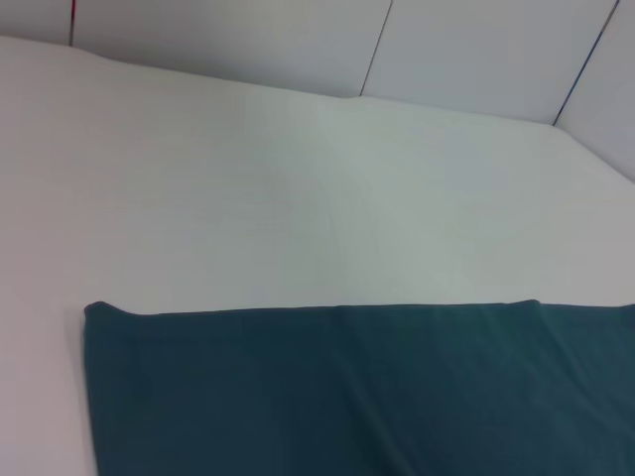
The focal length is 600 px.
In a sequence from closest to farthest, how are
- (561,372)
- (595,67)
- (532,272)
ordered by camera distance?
(561,372)
(532,272)
(595,67)

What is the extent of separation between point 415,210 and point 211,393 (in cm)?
34.6

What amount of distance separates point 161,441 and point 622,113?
0.88 m

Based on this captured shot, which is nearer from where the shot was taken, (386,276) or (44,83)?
(386,276)

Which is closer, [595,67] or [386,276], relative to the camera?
[386,276]

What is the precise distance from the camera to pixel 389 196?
643mm

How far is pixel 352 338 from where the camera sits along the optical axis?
1.414 ft

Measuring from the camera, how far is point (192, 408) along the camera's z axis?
13.58 inches

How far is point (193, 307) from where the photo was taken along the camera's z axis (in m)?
0.42

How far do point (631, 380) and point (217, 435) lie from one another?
0.35 meters

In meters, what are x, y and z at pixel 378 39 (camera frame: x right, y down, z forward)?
(0.094, -0.285, 0.852)

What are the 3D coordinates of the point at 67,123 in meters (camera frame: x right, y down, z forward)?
(-0.229, -0.112, 0.576)

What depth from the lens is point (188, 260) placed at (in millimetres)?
458

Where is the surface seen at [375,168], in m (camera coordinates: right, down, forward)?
(0.074, -0.086, 0.695)

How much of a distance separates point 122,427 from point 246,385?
0.257ft

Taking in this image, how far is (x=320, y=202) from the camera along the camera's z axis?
0.59 m

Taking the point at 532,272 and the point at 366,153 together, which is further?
the point at 366,153

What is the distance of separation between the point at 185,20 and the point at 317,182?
29.8 cm

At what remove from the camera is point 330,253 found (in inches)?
20.56

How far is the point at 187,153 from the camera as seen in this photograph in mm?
595

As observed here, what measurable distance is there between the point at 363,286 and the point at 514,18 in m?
0.60

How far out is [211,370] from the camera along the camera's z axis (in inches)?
14.65

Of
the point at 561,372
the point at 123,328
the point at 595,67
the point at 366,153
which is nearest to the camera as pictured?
the point at 123,328
